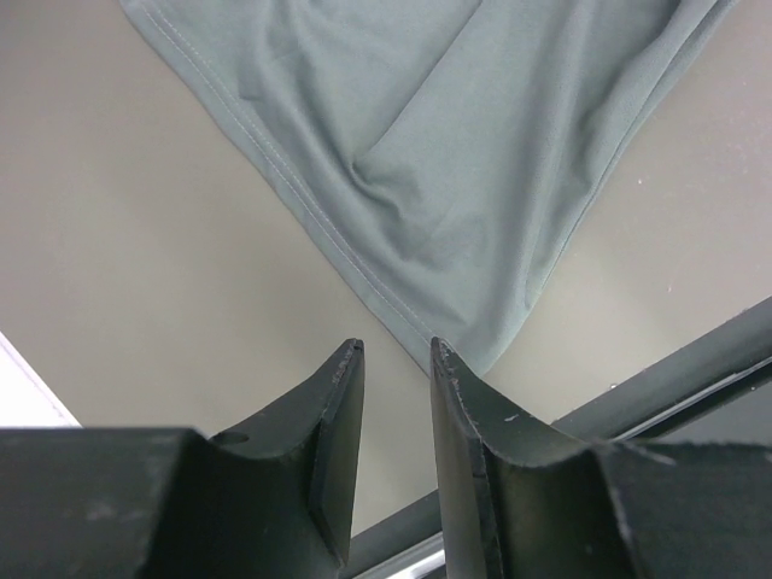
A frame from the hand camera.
fingers to the grey cloth near (438, 138) forward along the tool axis ... 151 millimetres.
the grey cloth near (438, 138) left/right of gripper ... Right.
